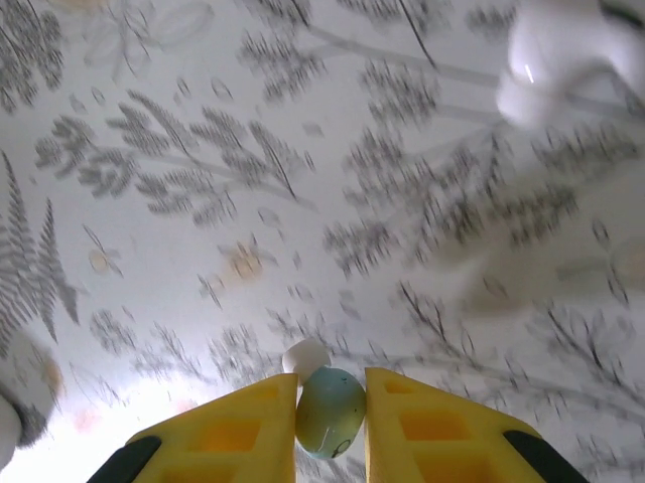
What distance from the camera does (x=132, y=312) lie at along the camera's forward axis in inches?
5.61

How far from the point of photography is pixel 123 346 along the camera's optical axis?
149 mm

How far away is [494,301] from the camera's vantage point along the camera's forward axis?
93mm

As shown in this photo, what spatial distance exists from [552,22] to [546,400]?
0.08 metres

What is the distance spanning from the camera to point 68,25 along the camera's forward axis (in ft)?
0.41

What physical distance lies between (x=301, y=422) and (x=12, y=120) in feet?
0.49

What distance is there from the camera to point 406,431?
7.1 centimetres

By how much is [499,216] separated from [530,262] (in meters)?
0.01

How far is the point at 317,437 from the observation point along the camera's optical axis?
0.09m

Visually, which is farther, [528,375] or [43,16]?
[43,16]

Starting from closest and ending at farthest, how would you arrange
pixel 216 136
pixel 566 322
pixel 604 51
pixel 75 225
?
pixel 604 51 < pixel 566 322 < pixel 216 136 < pixel 75 225

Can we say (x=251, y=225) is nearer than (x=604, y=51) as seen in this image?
No

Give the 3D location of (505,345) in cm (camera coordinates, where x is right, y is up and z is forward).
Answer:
(4.3, -2.5, 9.4)

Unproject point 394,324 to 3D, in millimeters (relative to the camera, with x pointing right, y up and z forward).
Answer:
(18, -22, 104)

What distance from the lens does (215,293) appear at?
125 mm

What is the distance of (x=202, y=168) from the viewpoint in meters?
0.12

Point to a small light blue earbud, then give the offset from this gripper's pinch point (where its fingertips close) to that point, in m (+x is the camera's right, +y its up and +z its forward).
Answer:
(330, 416), offset (0.000, -0.003, -0.007)

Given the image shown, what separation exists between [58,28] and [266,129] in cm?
8.2
